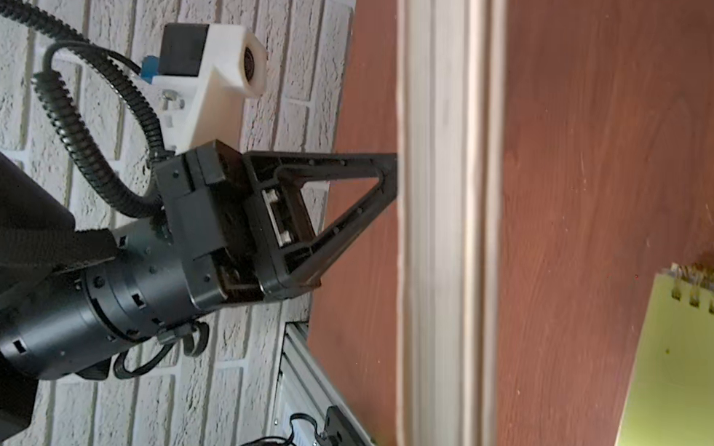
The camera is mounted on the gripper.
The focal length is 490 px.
what is distance of the spot at pixel (65, 241) to the camera
Answer in cm.
About 24.5 cm
From this vantage point, how far off is the spot at pixel (204, 404) (cm)?
About 79.9 cm
From the camera, how far is the spot at pixel (324, 136) (cm)?
About 77.7 cm
